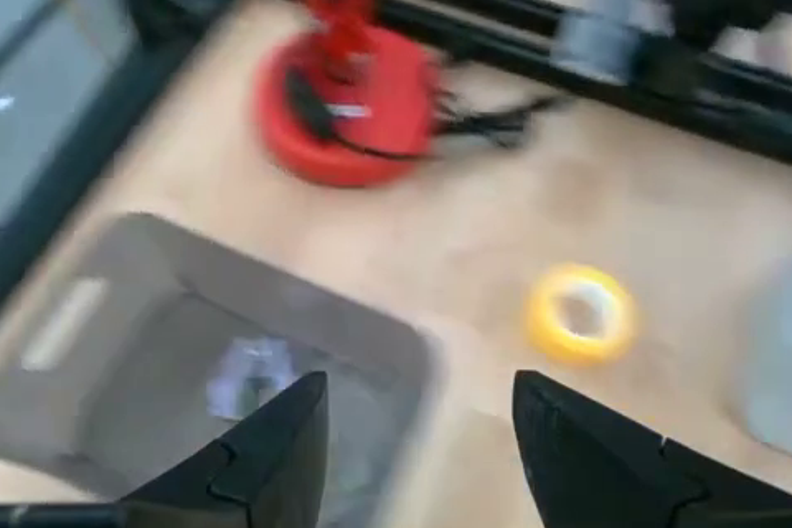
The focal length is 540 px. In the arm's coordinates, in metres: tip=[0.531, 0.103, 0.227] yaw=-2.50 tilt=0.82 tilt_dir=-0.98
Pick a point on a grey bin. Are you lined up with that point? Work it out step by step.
Grey bin: at (142, 266)
Where the gripper would land if lowered straight down: (367, 504)
Gap right in the image ≈ -0.133 m
Gap up in the image ≈ 0.124 m
Image right, in the arm's axes = (cos(yaw), sin(yaw)) = (cos(-2.50), sin(-2.50)) = (-0.801, -0.598)
Image up, in the arm's axes = (-sin(yaw), cos(yaw)) = (0.598, -0.801)
Move = gap right × image right + gap up × image up = -0.133 × (-0.801, -0.598) + 0.124 × (0.598, -0.801) = (0.181, -0.020) m
Target = tip + move = (0.531, 0.103) + (0.181, -0.020) = (0.712, 0.083) m
Distance to move = √(0.181² + (-0.020)²) = 0.182 m
Lined up (within 0.02 m)? 0.182 ≥ 0.02, so no
